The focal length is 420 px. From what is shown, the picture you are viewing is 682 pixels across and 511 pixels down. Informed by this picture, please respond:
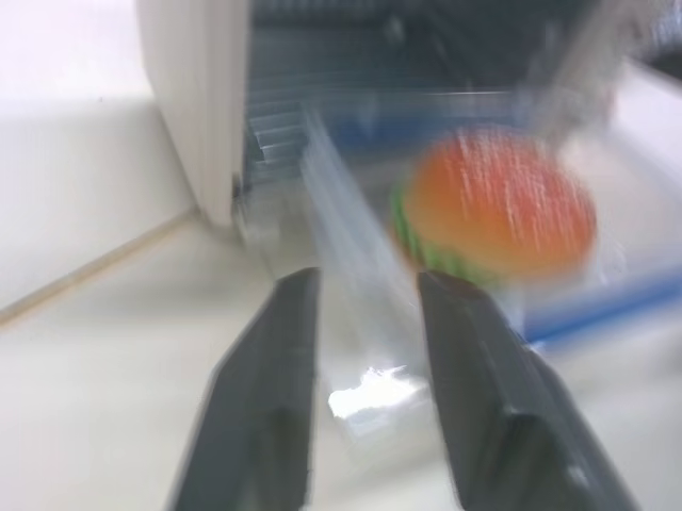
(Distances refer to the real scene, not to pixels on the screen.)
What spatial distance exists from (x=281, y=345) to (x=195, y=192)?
216mm

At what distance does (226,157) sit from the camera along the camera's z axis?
0.21 m

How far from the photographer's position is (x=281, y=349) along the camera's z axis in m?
0.07

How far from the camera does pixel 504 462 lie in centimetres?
6.0

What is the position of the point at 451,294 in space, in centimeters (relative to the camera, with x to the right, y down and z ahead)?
(2.1, 0.7, 7.9)

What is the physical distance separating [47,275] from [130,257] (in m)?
0.04

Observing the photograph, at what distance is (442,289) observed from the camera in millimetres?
82

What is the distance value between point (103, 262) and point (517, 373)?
9.19 inches

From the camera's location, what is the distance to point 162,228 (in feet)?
0.83

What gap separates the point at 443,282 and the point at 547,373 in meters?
0.03

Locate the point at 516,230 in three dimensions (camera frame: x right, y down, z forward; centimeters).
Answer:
(6.7, -1.0, 16.0)

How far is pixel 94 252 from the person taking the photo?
23.6 centimetres

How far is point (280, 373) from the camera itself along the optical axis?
0.06 m

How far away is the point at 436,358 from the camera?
0.255ft

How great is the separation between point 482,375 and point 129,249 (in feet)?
0.76

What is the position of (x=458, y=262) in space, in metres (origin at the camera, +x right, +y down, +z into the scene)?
(0.045, 0.002, 0.162)

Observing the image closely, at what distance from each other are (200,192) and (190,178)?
26 millimetres

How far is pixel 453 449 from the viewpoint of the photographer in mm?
72
